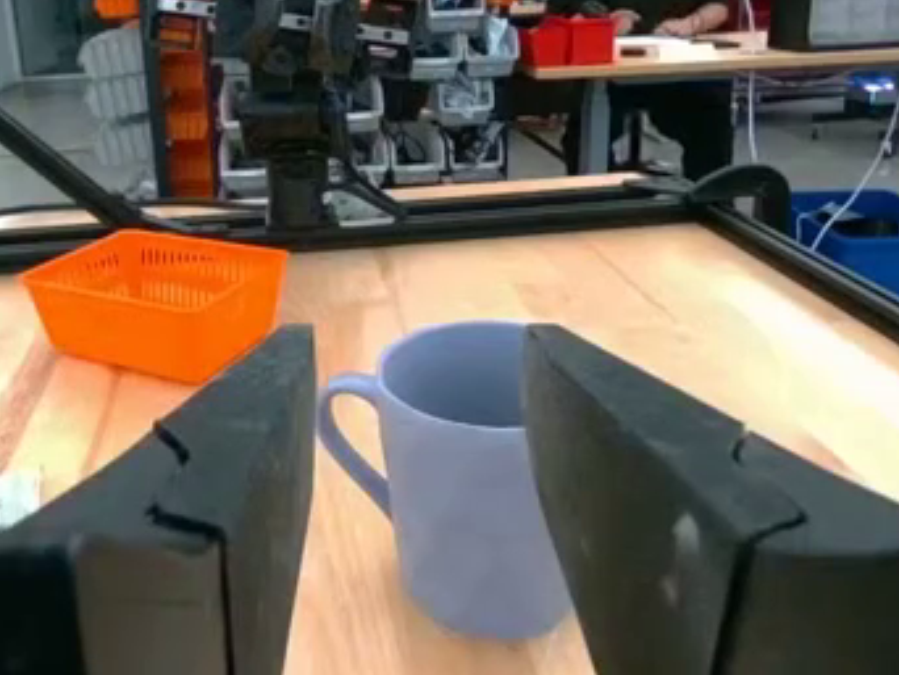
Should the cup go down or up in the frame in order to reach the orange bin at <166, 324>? Up
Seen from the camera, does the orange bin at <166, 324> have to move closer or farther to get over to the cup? Closer
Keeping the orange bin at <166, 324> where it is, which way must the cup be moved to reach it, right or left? Left
